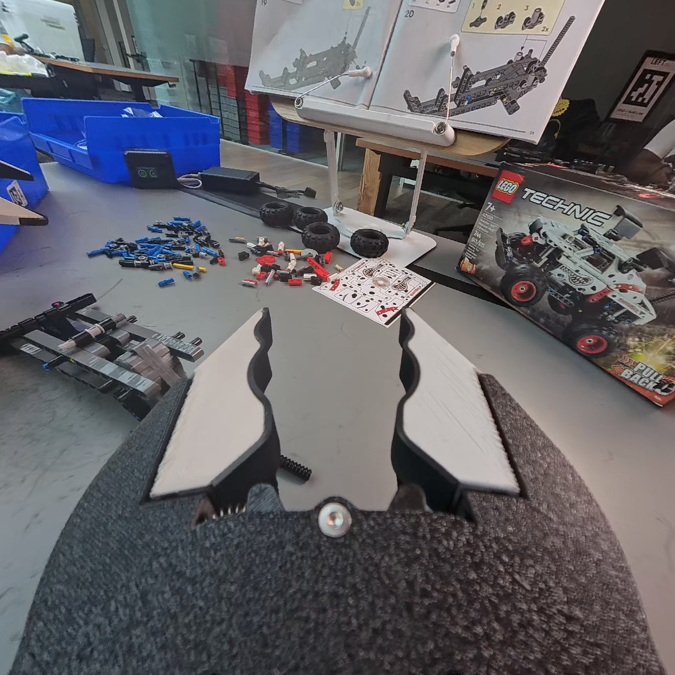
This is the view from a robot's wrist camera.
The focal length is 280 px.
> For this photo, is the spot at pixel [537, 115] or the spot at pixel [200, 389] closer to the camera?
The spot at pixel [200, 389].
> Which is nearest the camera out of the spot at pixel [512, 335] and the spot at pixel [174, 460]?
The spot at pixel [174, 460].
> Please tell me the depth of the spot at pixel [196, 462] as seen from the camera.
2.6 inches.
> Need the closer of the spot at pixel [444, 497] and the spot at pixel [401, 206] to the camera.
The spot at pixel [444, 497].
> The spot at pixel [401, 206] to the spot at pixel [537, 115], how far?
117.2 inches.
